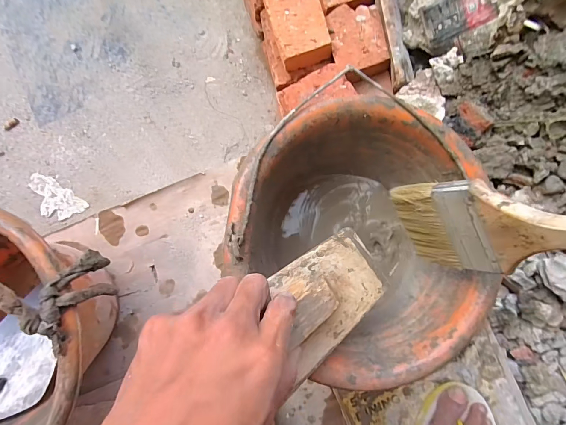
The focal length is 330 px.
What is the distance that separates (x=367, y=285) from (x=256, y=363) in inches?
6.82

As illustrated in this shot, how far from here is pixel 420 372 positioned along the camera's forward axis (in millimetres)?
277

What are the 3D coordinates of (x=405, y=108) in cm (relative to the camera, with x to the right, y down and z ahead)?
(11.3, -9.6, 30.0)

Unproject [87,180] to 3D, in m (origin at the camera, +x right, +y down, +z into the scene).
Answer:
(-0.368, -0.060, 0.611)

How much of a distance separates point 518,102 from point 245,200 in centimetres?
40.0

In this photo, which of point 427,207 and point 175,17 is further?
point 175,17

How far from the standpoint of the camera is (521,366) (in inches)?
18.45

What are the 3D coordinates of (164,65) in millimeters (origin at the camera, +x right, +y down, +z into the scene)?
(-230, -285, 632)

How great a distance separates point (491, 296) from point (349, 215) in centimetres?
17.2

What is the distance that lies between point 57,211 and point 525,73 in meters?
0.78

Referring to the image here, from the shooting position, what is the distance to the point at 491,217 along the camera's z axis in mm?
214

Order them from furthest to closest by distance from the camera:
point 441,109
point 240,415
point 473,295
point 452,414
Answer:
1. point 441,109
2. point 452,414
3. point 473,295
4. point 240,415

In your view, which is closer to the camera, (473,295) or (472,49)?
(473,295)

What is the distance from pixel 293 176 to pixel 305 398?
28.9 cm

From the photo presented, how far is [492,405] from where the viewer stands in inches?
16.78

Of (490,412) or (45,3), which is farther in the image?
(45,3)

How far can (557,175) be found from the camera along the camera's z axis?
39.8 cm

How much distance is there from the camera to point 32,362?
37.3 cm

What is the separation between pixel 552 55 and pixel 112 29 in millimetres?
726

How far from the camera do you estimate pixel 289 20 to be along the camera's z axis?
1.606 ft

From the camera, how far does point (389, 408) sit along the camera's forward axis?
16.92 inches

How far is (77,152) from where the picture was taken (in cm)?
61.9

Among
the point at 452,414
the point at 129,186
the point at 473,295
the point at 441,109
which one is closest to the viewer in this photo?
the point at 473,295
